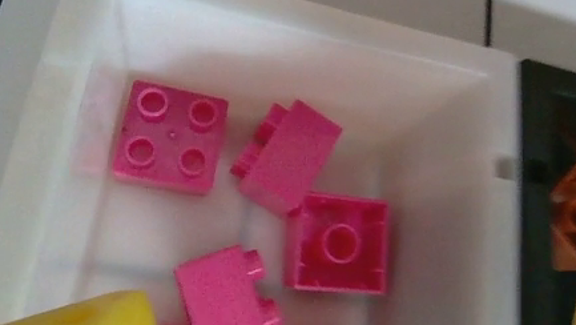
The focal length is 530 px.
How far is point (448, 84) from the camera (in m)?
0.153
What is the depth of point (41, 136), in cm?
10.9
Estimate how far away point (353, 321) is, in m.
0.195
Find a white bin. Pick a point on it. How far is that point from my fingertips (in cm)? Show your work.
Where the fingertips would meet: pixel (361, 317), depth ≈ 9.4 cm
White bin: pixel (426, 108), depth ≈ 16.8 cm
Forward = object depth - fingertip depth = 16.8 - 9.4 = 7.4 cm
Right of the fingertips ≈ 2.2 cm
Down from the fingertips ≈ -4.0 cm
Straight-line distance = sqrt(forward^2 + right^2 + down^2) = sqrt(7.4^2 + 2.2^2 + (-4.0)^2) = 8.7 cm
